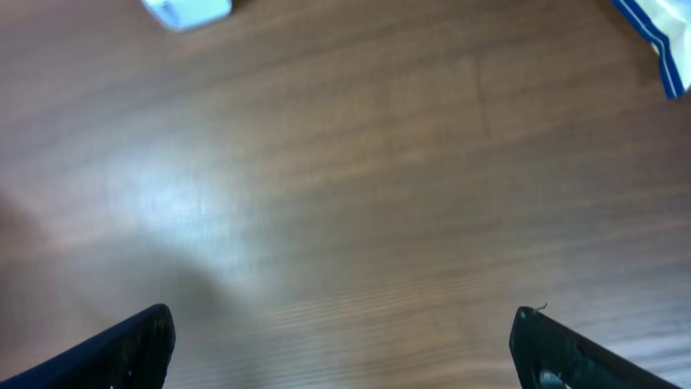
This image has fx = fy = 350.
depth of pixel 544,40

roughly 38.1 cm

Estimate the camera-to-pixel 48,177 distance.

roughly 47.0 cm

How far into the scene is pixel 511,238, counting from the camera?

roughly 37.2 cm

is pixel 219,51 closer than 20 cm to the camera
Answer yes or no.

no

